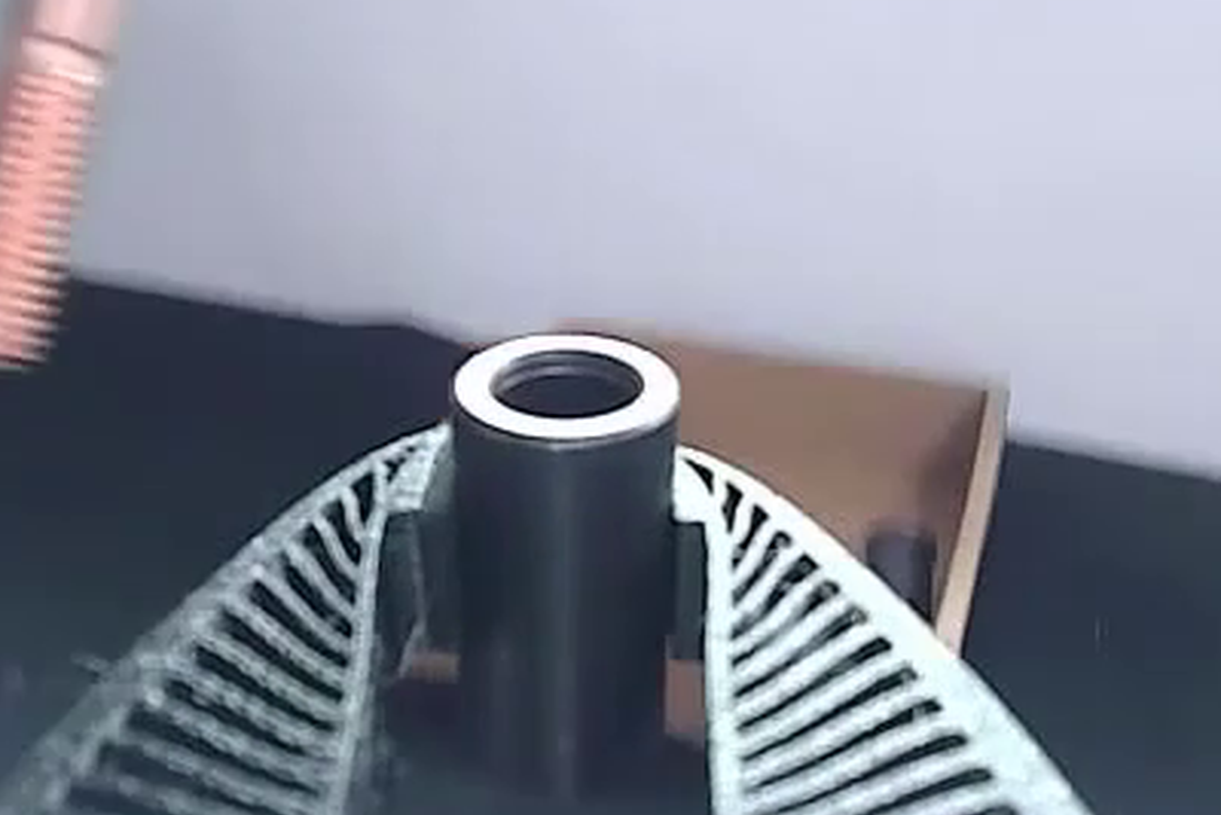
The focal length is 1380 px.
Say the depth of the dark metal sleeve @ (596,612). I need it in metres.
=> About 0.123 metres
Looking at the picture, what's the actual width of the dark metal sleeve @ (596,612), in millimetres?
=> About 19 millimetres
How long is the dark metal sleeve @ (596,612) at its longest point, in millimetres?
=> About 42 millimetres
